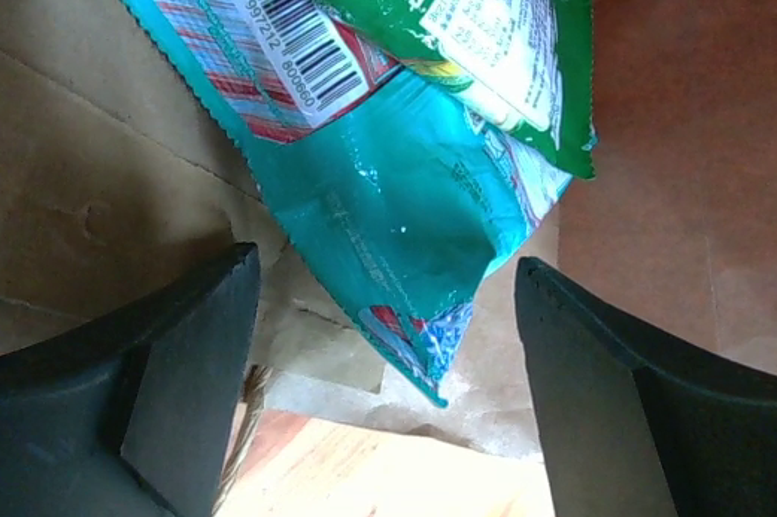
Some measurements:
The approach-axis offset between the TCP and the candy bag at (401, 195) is 6 millimeters.
